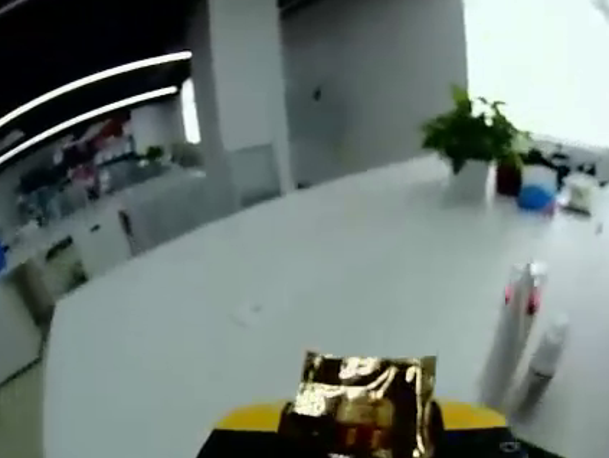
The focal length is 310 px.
Q: How far off is the gold foil sachet at (364, 424) from whoever took this picture, in cm? Tell me briefly.
A: The estimated depth of the gold foil sachet at (364, 424) from the camera is 10.0cm.
Q: Where along the depth axis is pixel (468, 370), counting from the camera, in cm? Tell me briefly.
A: Pixel (468, 370) lies at roughly 31.4cm from the camera.
Q: Depth check: which is nearer the camera, pixel (210, 74) or pixel (579, 405)? Tell me briefly.
A: Between pixel (210, 74) and pixel (579, 405), the one that comes first in depth is pixel (579, 405).
